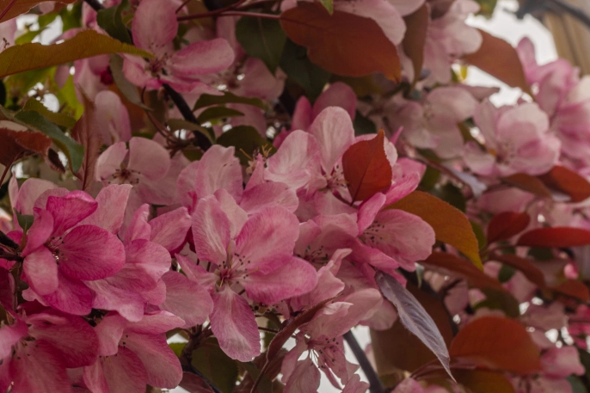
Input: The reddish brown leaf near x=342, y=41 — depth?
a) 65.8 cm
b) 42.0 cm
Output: b
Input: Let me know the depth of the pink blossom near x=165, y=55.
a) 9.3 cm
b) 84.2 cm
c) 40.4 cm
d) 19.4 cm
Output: c
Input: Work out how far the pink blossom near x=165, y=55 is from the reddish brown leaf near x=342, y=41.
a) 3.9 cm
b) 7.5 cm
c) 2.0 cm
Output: b
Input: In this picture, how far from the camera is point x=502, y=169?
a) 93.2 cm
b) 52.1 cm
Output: b
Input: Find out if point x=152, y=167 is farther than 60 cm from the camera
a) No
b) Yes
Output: a
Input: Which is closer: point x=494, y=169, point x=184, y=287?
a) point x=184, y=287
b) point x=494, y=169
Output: a
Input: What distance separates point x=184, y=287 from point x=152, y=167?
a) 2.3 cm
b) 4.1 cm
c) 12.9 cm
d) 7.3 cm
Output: d
